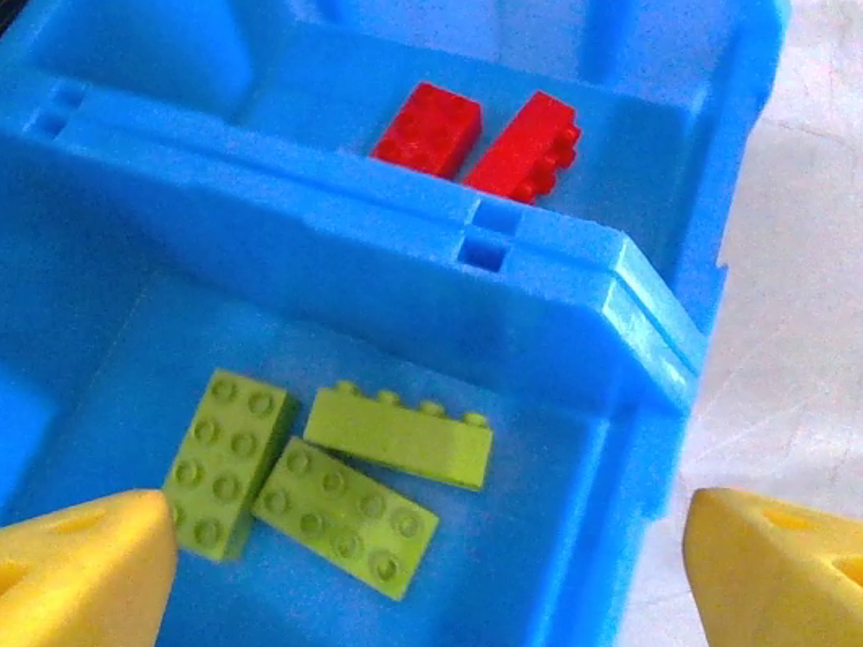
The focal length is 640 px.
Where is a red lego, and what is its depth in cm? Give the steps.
Pixel: (429, 138)
Opposite edges: (397, 116), (468, 151)
Size in pixels = √((468 − 397)² + (151 − 116)²) = 79 px
Real size ≈ 3.5 cm
Distance = focal length × real size / size in pixels = 640 × 3.5 / 79 = 28.4 cm
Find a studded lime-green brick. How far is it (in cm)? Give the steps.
Pixel: (364, 527)
Opposite edges: (269, 475), (420, 560)
Size in pixels = √((420 − 269)² + (560 − 475)²) = 173 px
Real size ≈ 6.4 cm
Distance = focal length × real size / size in pixels = 640 × 6.4 / 173 = 23.7 cm
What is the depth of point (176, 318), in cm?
27.4
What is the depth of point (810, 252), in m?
0.26
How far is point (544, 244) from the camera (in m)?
0.15
